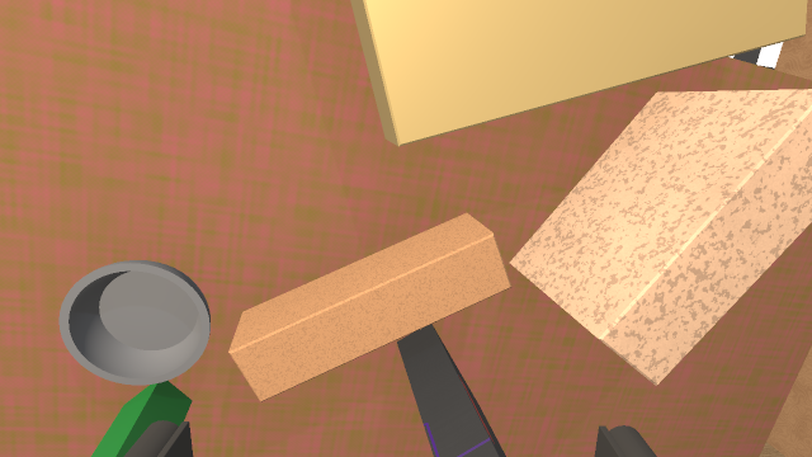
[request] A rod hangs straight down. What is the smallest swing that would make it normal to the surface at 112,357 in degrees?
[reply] 70°
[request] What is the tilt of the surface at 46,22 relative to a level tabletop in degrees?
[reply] 0°
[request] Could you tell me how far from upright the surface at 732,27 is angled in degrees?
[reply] 90°
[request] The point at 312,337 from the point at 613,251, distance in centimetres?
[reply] 13 cm
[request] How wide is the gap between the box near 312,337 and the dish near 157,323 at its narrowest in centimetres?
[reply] 1 cm
